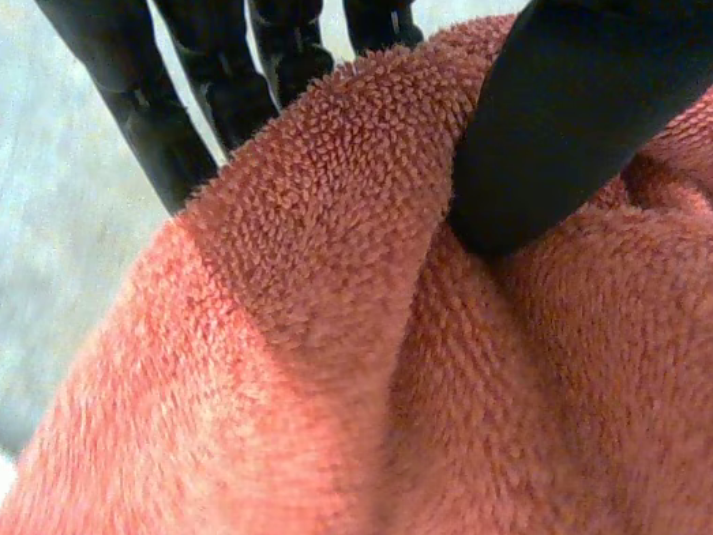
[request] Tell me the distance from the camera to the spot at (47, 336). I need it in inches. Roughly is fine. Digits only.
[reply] 17
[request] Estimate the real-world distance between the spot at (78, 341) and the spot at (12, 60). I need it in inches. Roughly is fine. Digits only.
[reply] 9
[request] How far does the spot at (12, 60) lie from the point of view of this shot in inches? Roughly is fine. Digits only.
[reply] 16
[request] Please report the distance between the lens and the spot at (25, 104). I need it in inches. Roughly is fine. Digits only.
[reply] 16
